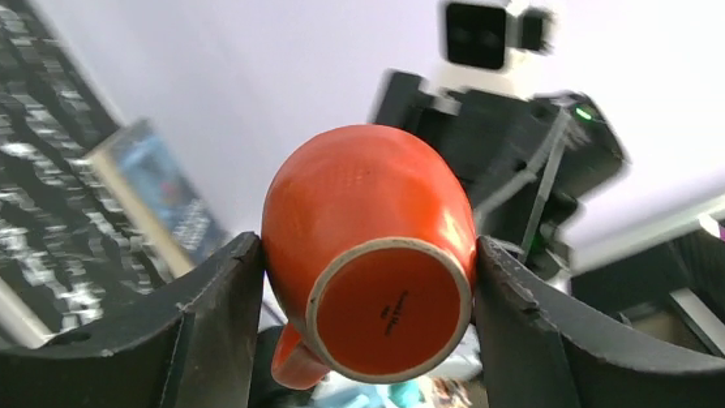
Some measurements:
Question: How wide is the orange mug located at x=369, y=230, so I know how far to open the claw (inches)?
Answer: 2.1 inches

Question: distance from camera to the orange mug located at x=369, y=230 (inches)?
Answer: 4.6 inches

